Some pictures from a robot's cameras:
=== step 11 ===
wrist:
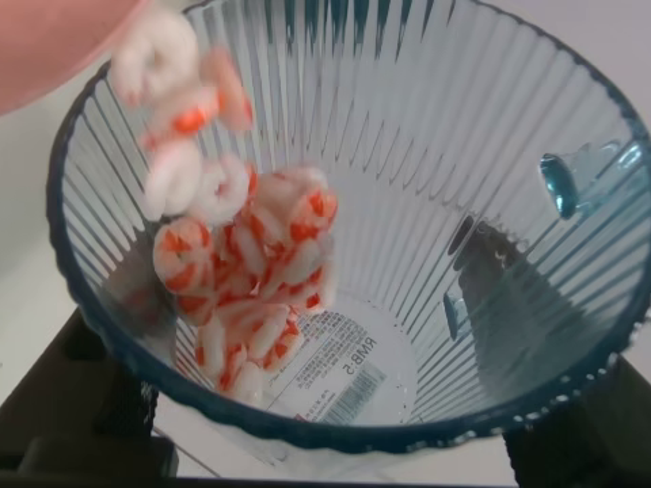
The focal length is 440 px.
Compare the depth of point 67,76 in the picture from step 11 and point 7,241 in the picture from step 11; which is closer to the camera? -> point 67,76 in the picture from step 11
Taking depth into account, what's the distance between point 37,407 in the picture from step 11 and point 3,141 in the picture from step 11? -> about 17.0 cm
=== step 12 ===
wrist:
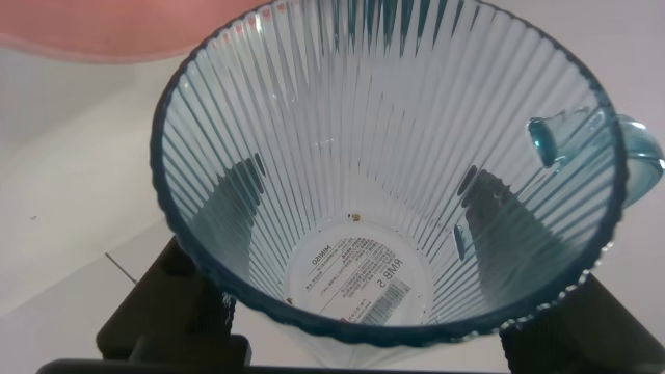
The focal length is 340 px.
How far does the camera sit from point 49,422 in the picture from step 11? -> about 6.4 cm
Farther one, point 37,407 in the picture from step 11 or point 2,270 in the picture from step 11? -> point 2,270 in the picture from step 11
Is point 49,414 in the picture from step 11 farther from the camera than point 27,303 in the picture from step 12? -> no
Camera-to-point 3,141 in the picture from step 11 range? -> about 18.4 cm
